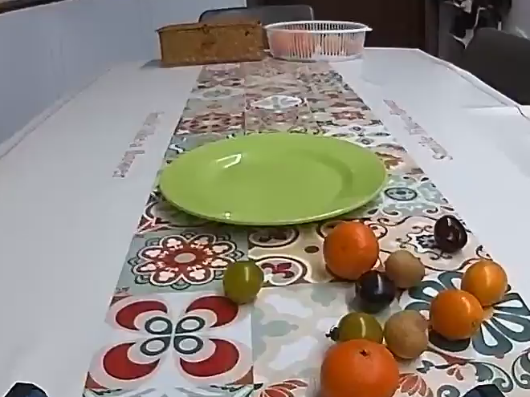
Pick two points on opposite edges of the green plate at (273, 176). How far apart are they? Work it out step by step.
Actual size ≈ 22.1 cm
Edges: (157, 186), (387, 172)
Size in pixels = √((387 - 157)² + (186 - 172)²) = 230 px
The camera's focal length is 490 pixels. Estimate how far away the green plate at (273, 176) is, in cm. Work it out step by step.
Distance from the camera = focal length × actual size / size in pixels = 490 × 22.1 / 230 = 47.1 cm
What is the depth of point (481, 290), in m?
0.299
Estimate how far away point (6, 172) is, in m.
0.600
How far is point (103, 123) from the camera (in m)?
0.755
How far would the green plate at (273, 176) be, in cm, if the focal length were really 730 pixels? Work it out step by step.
Distance from the camera = focal length × actual size / size in pixels = 730 × 22.1 / 230 = 70.1 cm
